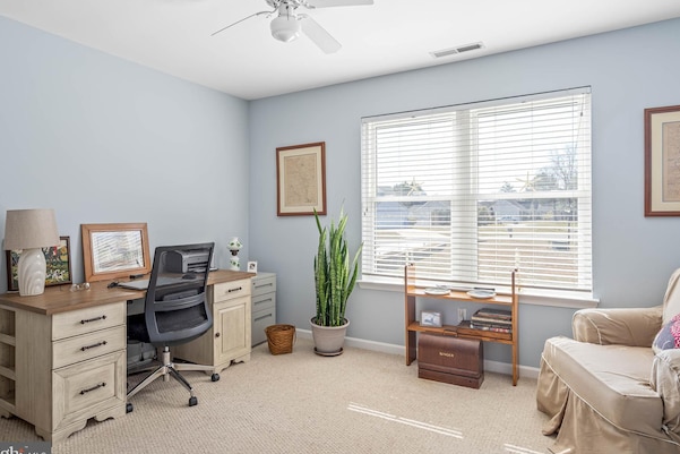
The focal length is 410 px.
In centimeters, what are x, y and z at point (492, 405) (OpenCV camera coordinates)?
(101, 118, 272)

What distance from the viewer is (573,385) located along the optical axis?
85.9 inches

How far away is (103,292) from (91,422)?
789mm

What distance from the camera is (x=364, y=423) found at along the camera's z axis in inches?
98.1

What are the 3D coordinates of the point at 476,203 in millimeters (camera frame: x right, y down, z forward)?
(1141, -199, 3436)

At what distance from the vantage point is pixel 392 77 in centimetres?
378

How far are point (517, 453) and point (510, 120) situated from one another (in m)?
2.37

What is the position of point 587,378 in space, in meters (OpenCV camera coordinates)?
(1.23, 0.75, 2.05)

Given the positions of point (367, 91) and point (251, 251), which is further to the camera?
point (251, 251)

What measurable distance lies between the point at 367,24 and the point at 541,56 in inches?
55.2

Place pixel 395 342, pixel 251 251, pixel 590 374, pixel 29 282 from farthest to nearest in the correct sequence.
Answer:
pixel 251 251
pixel 395 342
pixel 29 282
pixel 590 374

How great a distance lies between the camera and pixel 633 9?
2.60 meters

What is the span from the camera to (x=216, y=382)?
3.10 meters

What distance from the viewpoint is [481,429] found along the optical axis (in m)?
2.42

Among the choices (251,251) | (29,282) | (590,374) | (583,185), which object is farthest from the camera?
(251,251)

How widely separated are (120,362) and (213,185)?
2.06m

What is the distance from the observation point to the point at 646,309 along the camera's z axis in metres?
2.61

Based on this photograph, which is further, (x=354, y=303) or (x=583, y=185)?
(x=354, y=303)

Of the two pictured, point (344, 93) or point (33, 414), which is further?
point (344, 93)

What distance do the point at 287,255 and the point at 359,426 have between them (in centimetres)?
221

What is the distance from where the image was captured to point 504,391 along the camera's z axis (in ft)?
9.67

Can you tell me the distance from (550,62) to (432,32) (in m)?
0.96

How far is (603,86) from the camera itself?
294cm
